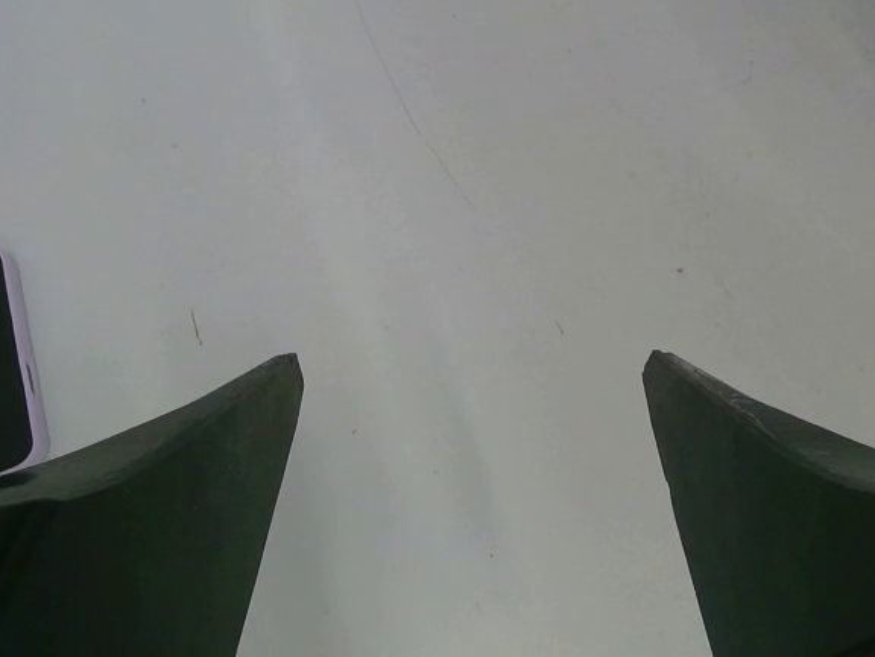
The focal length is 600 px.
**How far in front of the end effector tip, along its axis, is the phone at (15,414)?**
~8.3 cm

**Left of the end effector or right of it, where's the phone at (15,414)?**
Left

